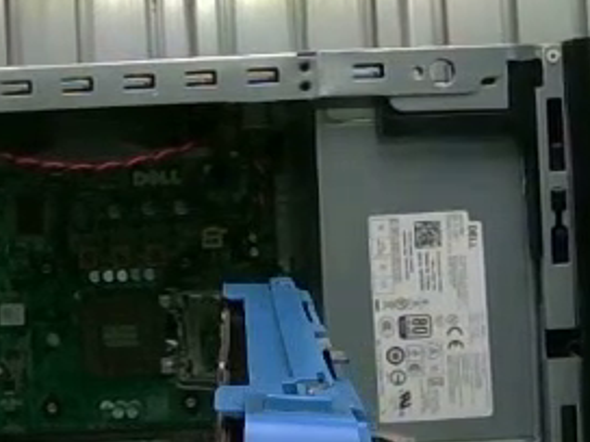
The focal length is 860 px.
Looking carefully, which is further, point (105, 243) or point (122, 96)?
point (105, 243)

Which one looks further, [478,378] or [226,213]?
[226,213]

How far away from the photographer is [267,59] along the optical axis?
30.2 cm

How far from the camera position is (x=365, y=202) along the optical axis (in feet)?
1.063

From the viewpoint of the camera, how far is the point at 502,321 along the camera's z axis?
1.085 ft

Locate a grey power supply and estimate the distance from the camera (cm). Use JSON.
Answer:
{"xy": [434, 289], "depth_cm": 32.8}

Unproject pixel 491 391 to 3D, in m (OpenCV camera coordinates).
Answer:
(0.072, 0.063, 0.332)

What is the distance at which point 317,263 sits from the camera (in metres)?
0.334

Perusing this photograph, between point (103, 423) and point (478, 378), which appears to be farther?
point (103, 423)

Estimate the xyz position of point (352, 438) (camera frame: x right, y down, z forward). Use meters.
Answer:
(0.008, 0.031, 0.127)

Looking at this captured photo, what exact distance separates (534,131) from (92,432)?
282 millimetres

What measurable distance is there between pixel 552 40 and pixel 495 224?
0.203 meters

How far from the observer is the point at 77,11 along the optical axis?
463mm

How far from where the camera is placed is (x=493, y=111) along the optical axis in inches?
12.35

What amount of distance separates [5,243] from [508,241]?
0.263 m

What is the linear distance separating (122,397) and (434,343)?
20.1 centimetres

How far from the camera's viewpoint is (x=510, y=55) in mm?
310

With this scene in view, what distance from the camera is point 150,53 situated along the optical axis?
467mm
